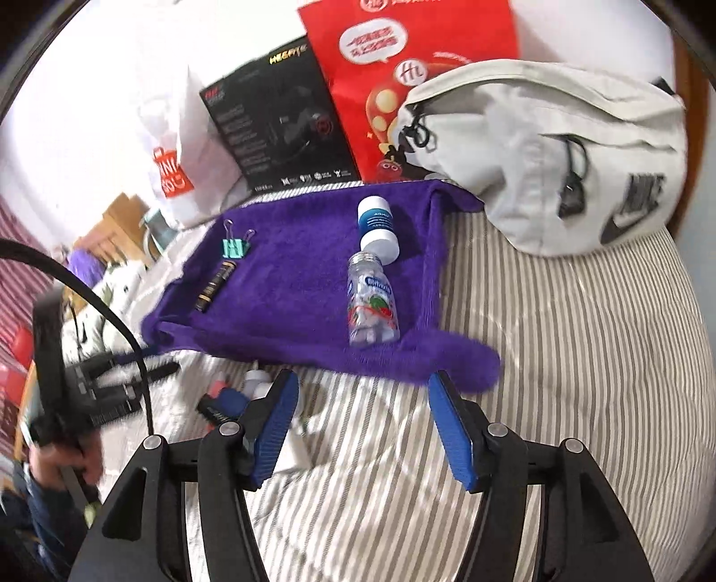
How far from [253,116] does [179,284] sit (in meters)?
0.26

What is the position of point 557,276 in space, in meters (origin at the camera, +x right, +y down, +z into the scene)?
(0.181, -0.027, 0.211)

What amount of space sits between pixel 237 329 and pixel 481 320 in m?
0.24

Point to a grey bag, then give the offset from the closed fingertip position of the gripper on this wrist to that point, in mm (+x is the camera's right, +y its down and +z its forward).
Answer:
(551, 152), offset (136, -148, 15)

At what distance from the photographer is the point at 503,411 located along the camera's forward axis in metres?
0.17

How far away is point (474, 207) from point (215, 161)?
0.41 metres

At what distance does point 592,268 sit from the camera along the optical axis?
0.659ft

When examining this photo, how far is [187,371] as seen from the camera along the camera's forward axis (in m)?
0.27

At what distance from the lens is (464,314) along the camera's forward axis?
0.22m

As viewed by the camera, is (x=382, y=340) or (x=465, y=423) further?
(x=382, y=340)

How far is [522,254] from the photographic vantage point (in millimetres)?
237

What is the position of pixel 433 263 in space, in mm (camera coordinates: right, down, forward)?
(56, -33, 214)

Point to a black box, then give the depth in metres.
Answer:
(278, 134), 0.338 metres

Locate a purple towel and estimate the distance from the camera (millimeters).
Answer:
(291,296), 279 millimeters

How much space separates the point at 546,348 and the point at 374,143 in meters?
0.30

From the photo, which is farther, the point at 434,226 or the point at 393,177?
the point at 393,177

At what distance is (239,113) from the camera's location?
0.31 m

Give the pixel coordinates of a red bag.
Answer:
(403, 81)

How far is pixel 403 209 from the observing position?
291 mm

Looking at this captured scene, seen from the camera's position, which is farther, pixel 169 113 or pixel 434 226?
pixel 169 113

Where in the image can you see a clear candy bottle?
[372, 309]

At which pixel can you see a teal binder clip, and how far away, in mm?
(235, 247), 343 mm

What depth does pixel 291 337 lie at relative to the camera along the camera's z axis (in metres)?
0.25
